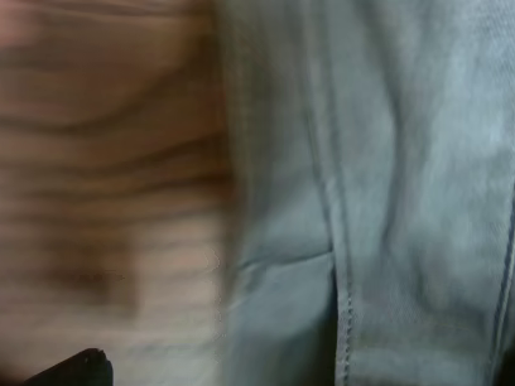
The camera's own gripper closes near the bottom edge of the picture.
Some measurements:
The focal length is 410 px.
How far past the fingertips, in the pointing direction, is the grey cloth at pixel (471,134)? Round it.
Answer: approximately 3 cm
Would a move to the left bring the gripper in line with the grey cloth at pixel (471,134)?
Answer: no
